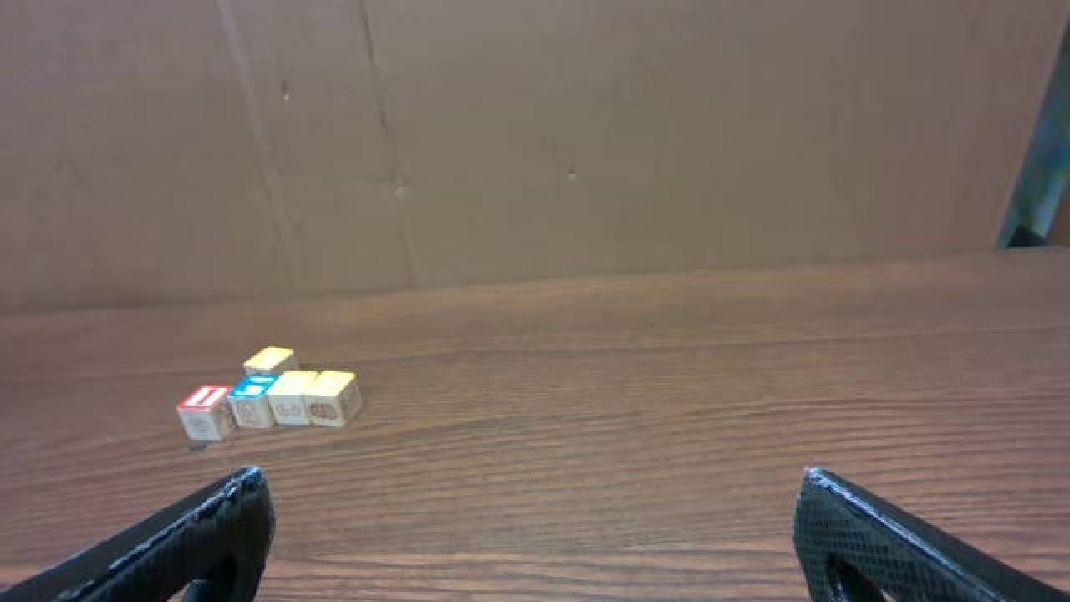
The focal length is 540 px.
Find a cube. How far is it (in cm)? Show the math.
Location: (206, 415)
Edge pixels: (200, 388), (211, 440)
Size in pixels = √((211 - 200)² + (440 - 388)²) = 53 px
True size ≈ 4.2 cm
Distance = focal length · true size / size in pixels = 540 · 4.2 / 53 = 42.8 cm
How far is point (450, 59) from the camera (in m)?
0.540
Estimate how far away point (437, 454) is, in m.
0.380
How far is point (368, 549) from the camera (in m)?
0.313
